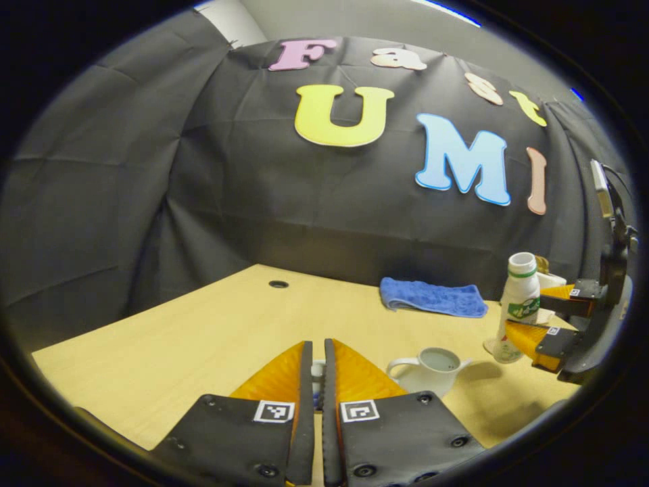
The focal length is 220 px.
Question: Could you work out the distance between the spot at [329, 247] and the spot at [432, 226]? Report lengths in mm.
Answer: 341mm

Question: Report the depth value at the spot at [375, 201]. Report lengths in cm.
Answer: 64.0cm

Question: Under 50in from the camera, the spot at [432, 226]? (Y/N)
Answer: Y

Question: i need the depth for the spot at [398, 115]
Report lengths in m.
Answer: 0.598m

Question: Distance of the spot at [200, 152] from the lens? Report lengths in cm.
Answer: 65.6cm

